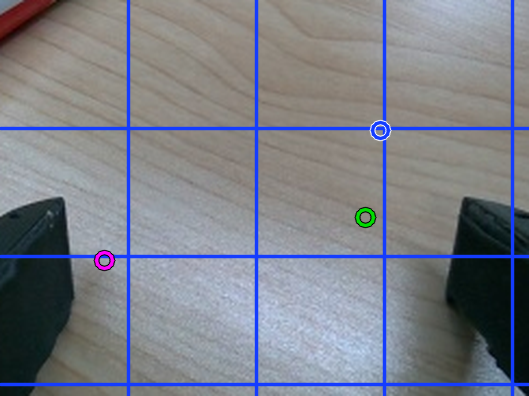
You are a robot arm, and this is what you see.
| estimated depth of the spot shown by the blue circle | 0.127 m |
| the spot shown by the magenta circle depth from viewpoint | 0.104 m |
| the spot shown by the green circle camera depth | 0.115 m |
